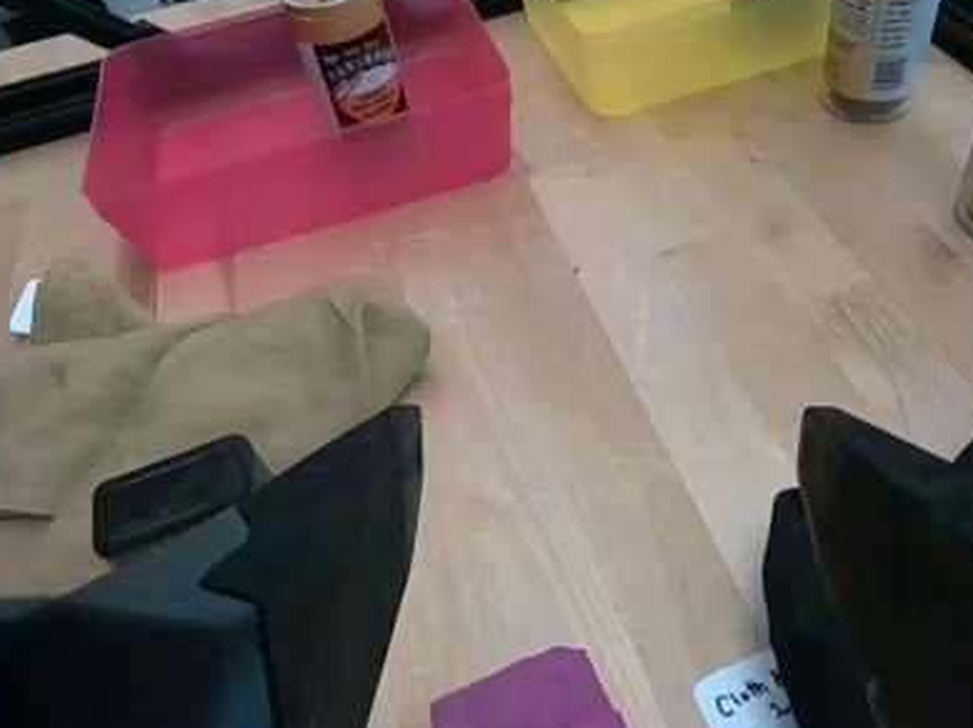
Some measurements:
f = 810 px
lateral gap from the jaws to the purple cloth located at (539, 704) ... left by 1 centimetre
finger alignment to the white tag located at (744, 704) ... right by 6 centimetres, down by 18 centimetres
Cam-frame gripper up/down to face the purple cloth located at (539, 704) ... down
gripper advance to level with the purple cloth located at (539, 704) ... 12 centimetres
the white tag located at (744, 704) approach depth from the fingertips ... 12 centimetres
